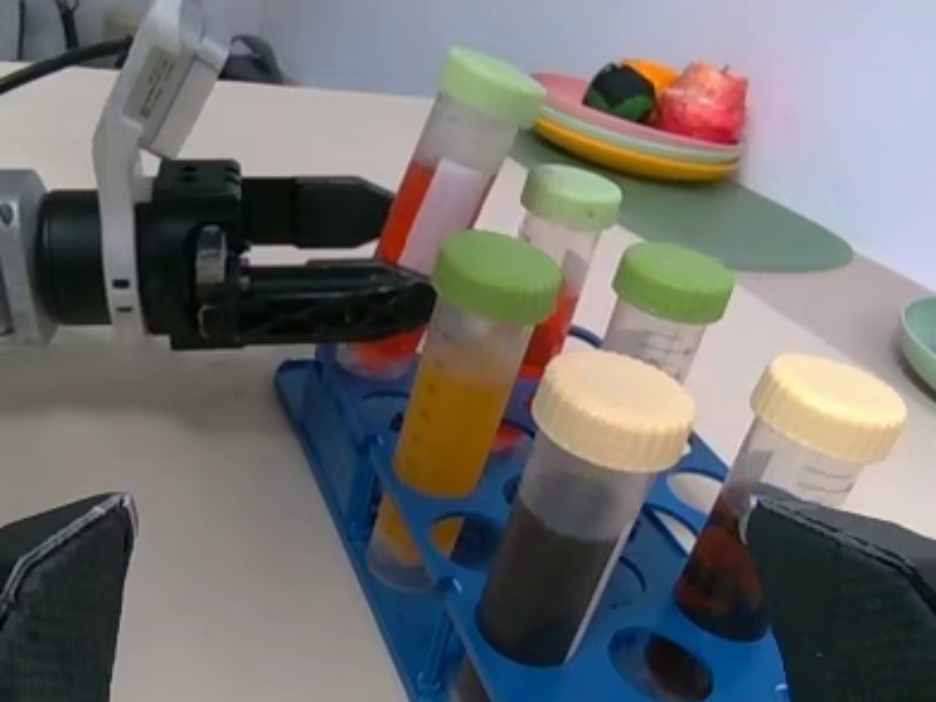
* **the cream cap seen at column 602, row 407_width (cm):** 3.3
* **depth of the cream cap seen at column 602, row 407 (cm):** 20.1
